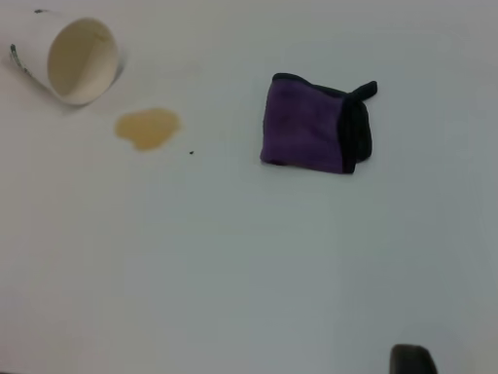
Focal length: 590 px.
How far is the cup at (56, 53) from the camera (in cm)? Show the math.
True span ≈ 7.6 cm
Edge pixels: (50, 91), (63, 14)
Span in the image = √((63 − 50)² + (91 − 14)²) = 78 px
Depth = focal length × true span ÷ span in the image = 590 × 7.6 ÷ 78 = 57.5 cm
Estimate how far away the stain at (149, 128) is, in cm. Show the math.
True span ≈ 6.5 cm
Edge pixels: (117, 135), (180, 123)
Span in the image = √((180 − 117)² + (135 − 123)²) = 64 px
Depth = focal length × true span ÷ span in the image = 590 × 6.5 ÷ 64 = 59.9 cm
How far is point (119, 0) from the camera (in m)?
0.722
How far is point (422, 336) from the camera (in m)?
0.499
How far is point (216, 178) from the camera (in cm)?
58.3
